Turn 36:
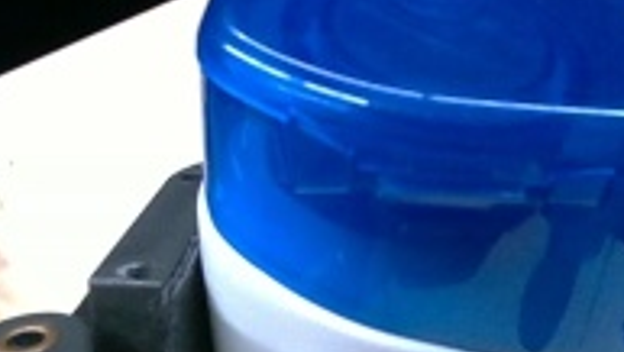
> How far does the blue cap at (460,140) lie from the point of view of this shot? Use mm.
57 millimetres
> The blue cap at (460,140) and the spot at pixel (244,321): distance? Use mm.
30 millimetres
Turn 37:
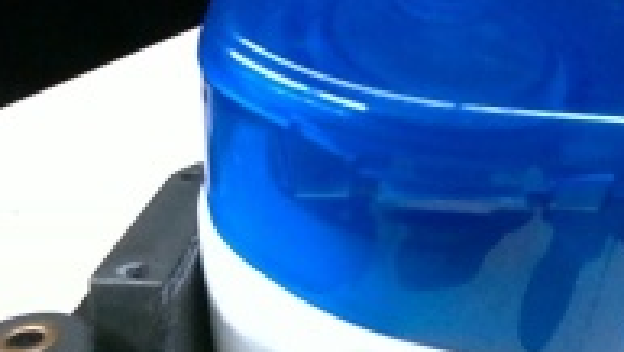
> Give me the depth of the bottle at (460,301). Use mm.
62 millimetres
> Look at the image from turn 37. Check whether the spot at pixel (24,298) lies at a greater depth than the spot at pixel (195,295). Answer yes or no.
yes
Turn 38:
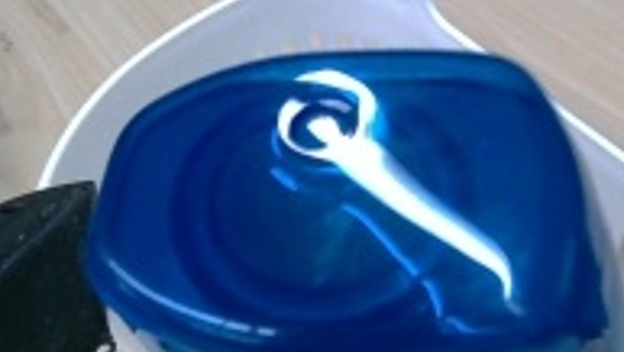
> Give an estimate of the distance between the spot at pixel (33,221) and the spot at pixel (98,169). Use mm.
86 millimetres
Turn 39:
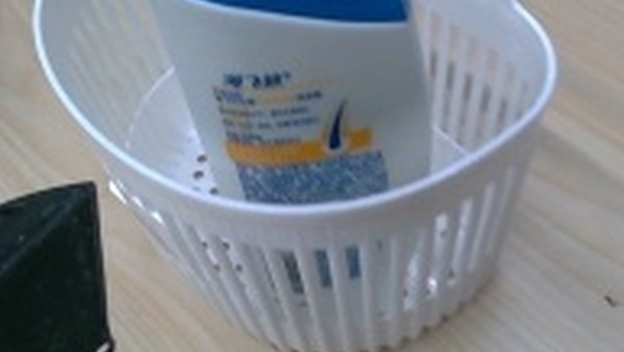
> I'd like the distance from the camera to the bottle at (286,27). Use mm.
144 millimetres
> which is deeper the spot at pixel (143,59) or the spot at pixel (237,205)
the spot at pixel (143,59)
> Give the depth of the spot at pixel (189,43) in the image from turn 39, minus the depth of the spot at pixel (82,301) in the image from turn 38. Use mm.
69 millimetres
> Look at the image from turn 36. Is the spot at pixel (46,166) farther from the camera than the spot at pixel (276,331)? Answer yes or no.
yes
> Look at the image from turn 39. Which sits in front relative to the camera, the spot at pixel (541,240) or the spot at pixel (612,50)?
the spot at pixel (541,240)
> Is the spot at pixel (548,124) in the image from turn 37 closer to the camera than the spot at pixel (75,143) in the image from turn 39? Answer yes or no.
yes
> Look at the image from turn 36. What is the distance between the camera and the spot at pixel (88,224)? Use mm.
441 millimetres
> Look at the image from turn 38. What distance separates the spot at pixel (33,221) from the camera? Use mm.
78 millimetres
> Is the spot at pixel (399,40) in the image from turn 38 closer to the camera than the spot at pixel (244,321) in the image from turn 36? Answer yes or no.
no
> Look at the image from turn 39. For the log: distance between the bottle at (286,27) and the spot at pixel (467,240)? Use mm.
91 millimetres
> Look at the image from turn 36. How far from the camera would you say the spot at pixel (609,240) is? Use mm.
60 millimetres
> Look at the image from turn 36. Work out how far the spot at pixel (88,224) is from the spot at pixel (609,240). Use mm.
414 millimetres
